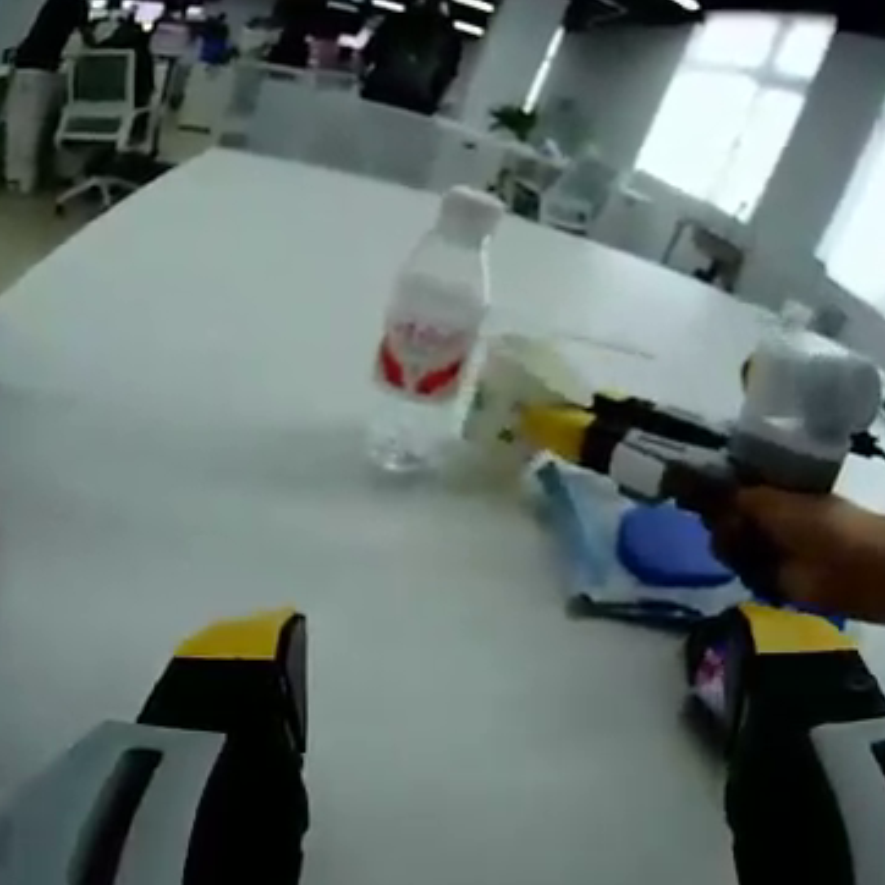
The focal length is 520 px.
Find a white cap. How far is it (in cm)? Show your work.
Pixel: (473, 211)
Edge pixels: (440, 202), (493, 228)
Size in the image = √((493 − 440)² + (228 − 202)²) = 59 px
Real size ≈ 3.1 cm
Distance from the camera = focal length × real size / size in the image = 520 × 3.1 / 59 = 27.3 cm
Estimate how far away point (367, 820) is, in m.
0.15
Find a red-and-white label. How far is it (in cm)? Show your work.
Pixel: (424, 358)
Edge pixels: (377, 356), (465, 365)
Size in the image = √((465 − 377)² + (365 − 356)²) = 88 px
Real size ≈ 4.9 cm
Distance from the camera = focal length × real size / size in the image = 520 × 4.9 / 88 = 29.0 cm
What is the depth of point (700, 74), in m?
3.53
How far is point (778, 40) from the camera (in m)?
2.75
